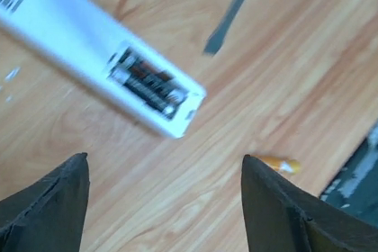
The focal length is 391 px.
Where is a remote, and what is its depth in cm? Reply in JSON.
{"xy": [49, 14], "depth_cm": 19.8}
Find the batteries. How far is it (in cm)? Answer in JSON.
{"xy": [147, 82], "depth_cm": 22.4}
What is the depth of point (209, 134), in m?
0.264
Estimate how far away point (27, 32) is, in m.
0.194
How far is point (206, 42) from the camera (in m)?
0.247
